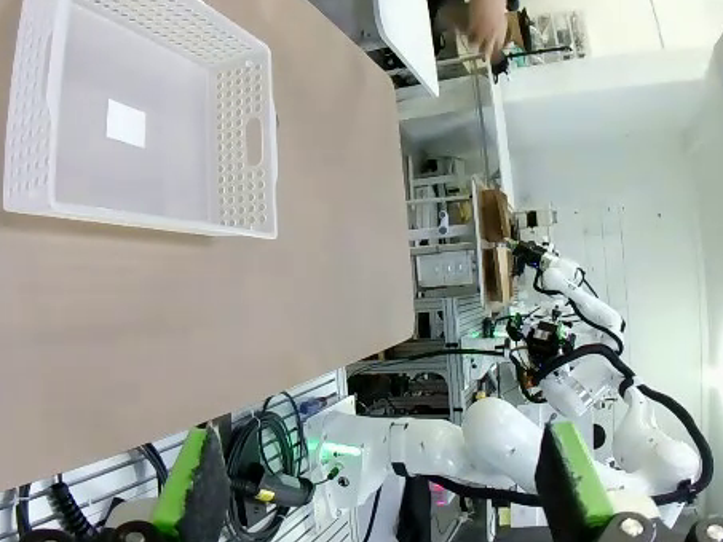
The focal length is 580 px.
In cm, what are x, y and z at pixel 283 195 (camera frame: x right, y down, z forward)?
(-10.3, -9.9, 75.2)

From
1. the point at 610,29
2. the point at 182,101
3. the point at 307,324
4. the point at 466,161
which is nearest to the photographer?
the point at 182,101

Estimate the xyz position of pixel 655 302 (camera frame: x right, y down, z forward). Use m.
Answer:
(2.219, 0.243, 3.997)

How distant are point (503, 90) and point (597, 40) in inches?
36.81

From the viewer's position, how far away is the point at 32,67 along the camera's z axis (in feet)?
1.108

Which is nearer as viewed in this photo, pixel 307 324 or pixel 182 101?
pixel 182 101

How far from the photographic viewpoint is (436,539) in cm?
259.3

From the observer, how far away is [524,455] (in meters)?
0.940

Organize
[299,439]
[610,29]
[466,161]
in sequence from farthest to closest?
[466,161], [610,29], [299,439]

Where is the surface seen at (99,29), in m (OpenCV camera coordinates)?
(-0.234, -0.214, 0.449)

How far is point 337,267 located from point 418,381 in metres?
1.919

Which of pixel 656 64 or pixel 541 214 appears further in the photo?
pixel 541 214

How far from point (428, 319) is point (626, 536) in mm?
2612

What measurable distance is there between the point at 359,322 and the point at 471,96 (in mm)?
3299

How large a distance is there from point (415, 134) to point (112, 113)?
415.2 centimetres

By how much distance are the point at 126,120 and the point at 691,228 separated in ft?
14.169

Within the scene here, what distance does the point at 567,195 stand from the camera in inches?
167.66

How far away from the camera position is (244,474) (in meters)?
0.820

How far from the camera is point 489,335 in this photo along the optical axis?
2530 mm

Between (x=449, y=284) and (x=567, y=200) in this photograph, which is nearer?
(x=449, y=284)

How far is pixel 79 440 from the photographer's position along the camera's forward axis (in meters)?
0.408

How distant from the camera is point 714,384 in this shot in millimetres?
3636

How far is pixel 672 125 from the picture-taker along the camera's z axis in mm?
3790
